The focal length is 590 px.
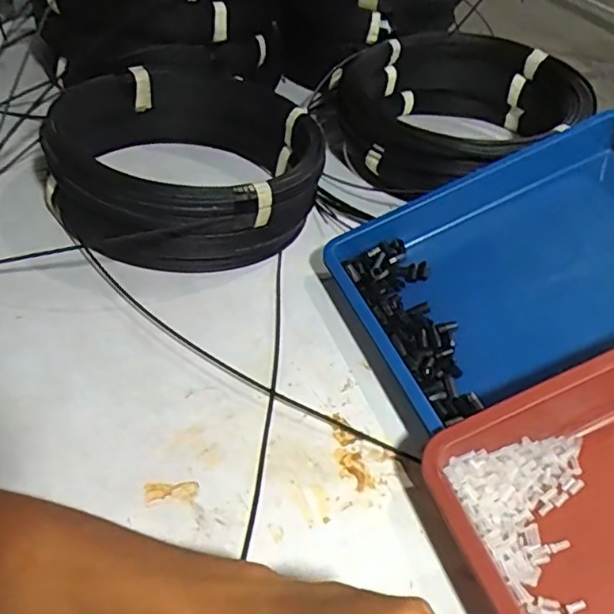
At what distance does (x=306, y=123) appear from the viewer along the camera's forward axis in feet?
2.047

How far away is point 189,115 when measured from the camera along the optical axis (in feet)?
2.139

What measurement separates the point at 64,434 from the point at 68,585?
0.461ft

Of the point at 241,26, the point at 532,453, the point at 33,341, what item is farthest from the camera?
the point at 241,26

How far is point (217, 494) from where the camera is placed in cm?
37.5

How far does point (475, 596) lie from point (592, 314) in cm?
24.0

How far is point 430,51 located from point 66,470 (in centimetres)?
68.3

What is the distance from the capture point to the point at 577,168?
57.5 centimetres

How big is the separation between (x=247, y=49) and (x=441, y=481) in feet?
1.908

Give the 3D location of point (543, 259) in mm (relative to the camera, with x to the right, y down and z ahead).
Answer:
(205, -41, 513)

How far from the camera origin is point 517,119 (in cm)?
82.3

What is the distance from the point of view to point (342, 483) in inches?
15.59

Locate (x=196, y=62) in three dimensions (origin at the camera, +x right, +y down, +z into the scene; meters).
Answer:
(-0.130, -0.287, 0.688)

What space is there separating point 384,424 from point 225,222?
214 mm

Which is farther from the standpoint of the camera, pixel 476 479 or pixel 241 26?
pixel 241 26

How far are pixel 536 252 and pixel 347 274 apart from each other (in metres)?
0.167

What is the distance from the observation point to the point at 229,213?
49.5 cm

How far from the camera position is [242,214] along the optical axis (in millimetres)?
501

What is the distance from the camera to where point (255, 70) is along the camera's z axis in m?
0.755

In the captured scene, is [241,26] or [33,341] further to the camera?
[241,26]

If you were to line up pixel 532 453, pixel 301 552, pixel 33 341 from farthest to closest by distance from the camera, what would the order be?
pixel 33 341 → pixel 532 453 → pixel 301 552

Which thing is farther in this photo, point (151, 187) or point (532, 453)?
point (151, 187)

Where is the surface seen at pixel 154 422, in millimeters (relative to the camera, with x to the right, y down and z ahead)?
(-107, 81, 409)
